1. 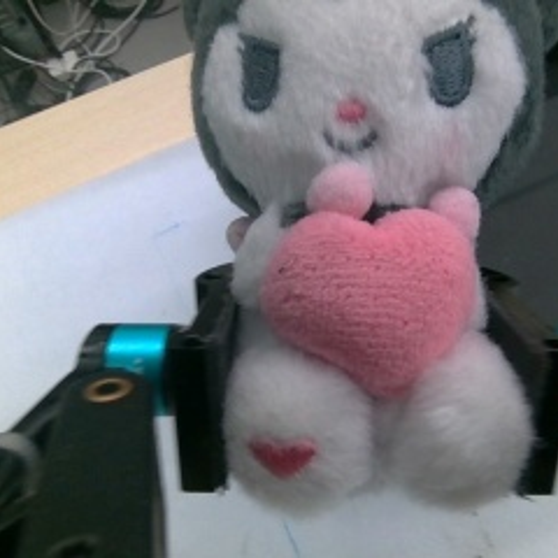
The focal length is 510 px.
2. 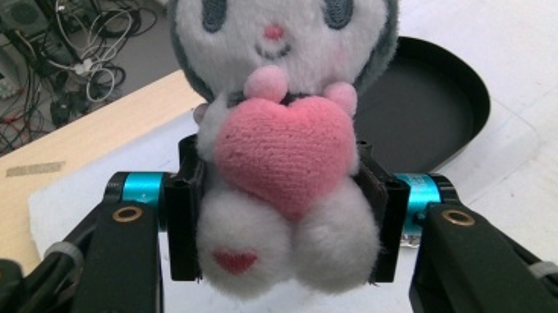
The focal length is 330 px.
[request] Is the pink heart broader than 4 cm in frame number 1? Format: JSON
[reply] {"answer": false}
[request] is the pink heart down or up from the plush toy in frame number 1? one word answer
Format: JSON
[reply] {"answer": "down"}
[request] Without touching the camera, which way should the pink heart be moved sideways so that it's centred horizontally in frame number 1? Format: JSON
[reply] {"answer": "left"}
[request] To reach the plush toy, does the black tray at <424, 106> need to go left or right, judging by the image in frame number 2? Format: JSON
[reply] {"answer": "left"}
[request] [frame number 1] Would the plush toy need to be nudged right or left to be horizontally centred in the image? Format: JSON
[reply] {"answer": "left"}
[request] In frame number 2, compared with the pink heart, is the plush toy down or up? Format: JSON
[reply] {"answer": "up"}
